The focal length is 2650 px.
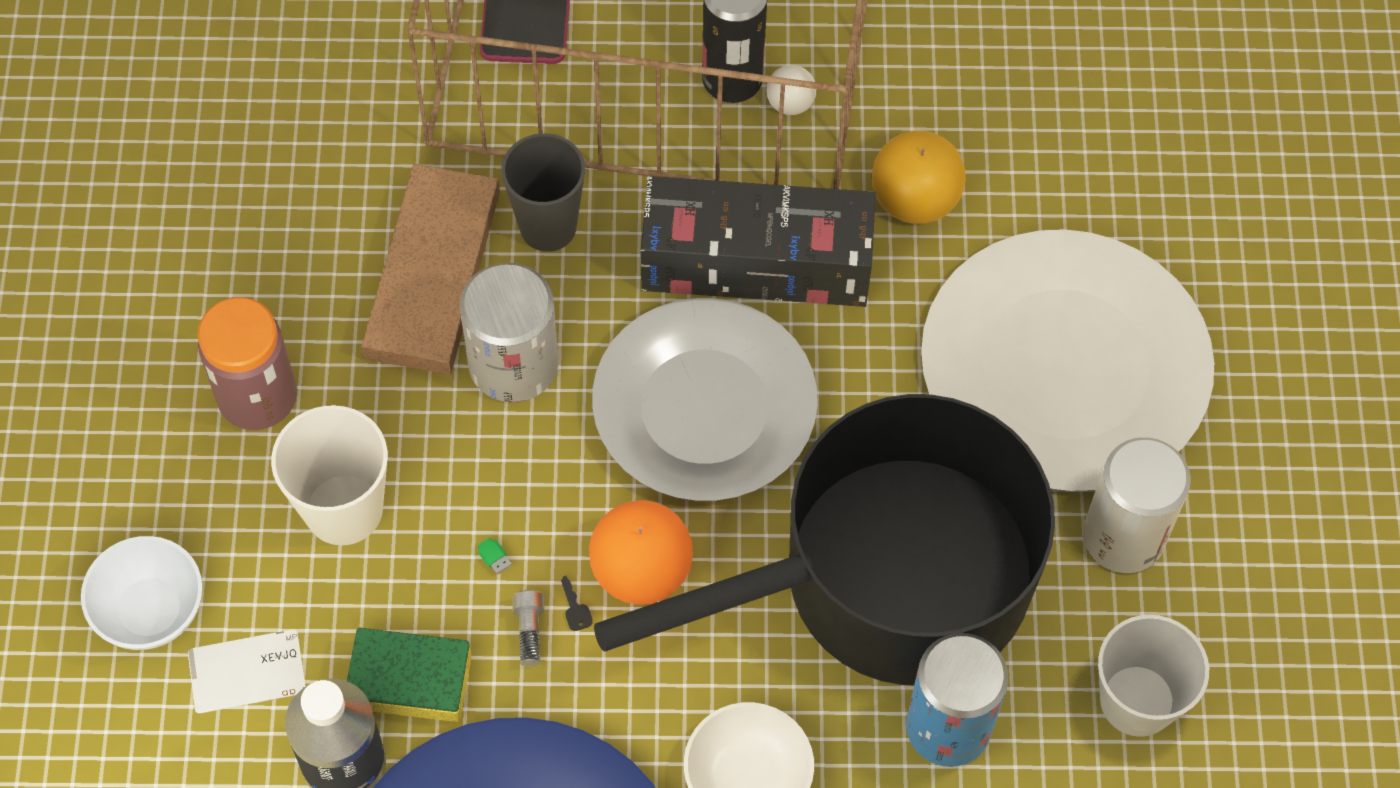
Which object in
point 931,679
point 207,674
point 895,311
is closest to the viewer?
point 931,679

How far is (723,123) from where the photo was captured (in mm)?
2286

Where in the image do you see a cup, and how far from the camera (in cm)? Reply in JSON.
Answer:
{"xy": [544, 189], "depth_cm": 222.8}

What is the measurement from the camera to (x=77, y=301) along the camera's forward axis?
86.78 inches

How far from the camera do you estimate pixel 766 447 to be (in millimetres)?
2141

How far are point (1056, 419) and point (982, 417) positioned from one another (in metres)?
0.137

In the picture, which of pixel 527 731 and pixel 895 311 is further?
pixel 895 311

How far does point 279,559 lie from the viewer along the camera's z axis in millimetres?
2105

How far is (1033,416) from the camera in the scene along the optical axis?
2162 millimetres

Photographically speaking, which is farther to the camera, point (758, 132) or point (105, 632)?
point (758, 132)

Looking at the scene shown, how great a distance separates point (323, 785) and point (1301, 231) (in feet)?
3.079

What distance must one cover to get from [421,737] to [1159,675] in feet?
1.886

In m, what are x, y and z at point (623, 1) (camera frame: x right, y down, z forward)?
(-0.068, -0.347, 2.341)

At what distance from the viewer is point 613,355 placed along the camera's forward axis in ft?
7.108

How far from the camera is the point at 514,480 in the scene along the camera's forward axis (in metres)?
2.137

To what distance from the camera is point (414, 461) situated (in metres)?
2.143

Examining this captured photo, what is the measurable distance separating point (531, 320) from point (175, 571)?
343mm

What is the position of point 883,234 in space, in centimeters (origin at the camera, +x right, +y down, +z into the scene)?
(15.5, -13.5, 224.0)
